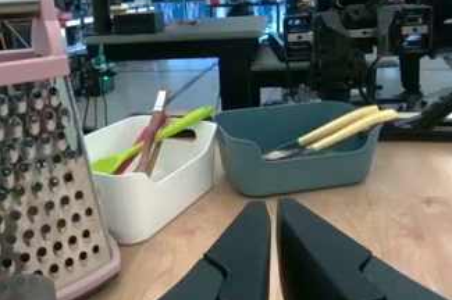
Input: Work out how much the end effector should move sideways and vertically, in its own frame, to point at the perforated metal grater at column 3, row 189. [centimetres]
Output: You'd move 17.0 centimetres left and 9.0 centimetres down.
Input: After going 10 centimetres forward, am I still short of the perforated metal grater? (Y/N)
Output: Y
